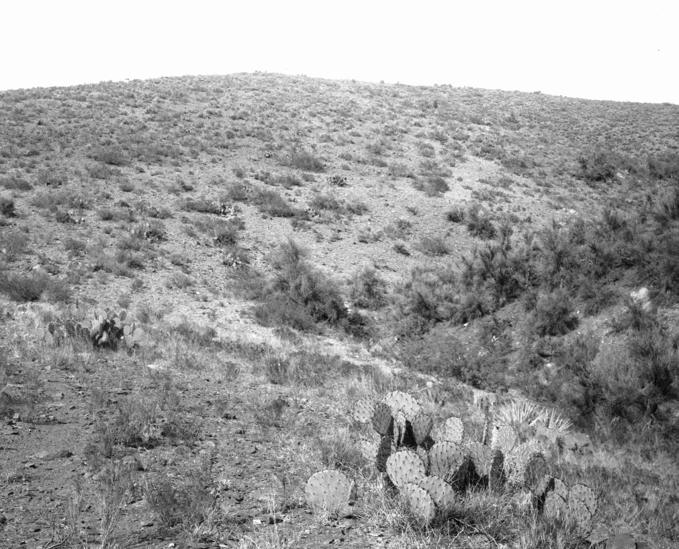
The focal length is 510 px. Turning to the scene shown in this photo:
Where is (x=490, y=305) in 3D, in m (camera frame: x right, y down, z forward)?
(4.02, 0.83, 13.50)

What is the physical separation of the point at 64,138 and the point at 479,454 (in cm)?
2860

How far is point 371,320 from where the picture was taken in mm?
15922

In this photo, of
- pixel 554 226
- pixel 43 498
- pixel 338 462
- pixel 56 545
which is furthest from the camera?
pixel 554 226

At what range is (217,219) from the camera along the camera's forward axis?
21.8 meters

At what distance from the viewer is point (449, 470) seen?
4.99 metres

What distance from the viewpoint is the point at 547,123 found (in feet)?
132

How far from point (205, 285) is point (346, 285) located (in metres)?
4.82

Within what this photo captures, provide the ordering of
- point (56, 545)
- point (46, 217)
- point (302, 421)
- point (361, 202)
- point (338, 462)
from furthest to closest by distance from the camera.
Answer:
point (361, 202)
point (46, 217)
point (302, 421)
point (338, 462)
point (56, 545)

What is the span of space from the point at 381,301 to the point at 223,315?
5203mm

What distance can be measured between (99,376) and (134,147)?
21809 millimetres

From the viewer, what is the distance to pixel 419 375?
11.7m

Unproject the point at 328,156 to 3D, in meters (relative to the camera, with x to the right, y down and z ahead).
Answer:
(-0.68, -7.06, 30.42)

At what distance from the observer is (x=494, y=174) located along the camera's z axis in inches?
1145

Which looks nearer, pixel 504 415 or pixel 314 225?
pixel 504 415

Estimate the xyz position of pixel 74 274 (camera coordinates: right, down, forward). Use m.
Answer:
(-8.26, -0.01, 15.84)

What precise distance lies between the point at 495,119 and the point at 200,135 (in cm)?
2324

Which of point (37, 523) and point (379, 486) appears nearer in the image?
point (37, 523)

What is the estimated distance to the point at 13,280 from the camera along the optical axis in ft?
46.7

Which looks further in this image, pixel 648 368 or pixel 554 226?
pixel 554 226

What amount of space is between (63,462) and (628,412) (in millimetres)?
8340

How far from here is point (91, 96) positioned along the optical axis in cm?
3691

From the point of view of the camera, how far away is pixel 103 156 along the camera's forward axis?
25.4 m
